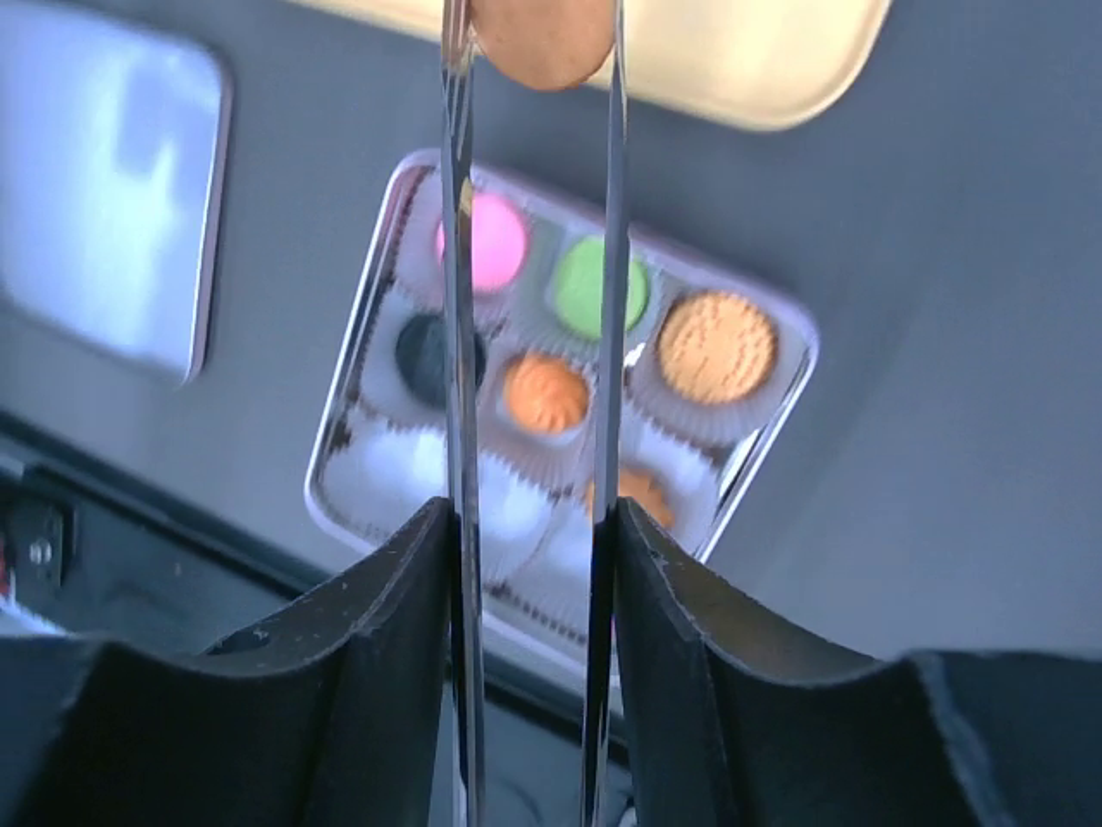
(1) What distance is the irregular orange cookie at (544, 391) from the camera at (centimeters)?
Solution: I'd estimate 30.8 centimeters.
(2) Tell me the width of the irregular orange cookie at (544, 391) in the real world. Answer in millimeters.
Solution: 39 millimeters wide.
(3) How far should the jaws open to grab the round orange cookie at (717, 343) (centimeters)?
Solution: I'd say 4.9 centimeters.
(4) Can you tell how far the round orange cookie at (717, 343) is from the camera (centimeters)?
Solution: I'd estimate 28.7 centimeters.
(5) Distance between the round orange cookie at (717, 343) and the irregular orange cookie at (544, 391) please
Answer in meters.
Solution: Approximately 0.079 meters.
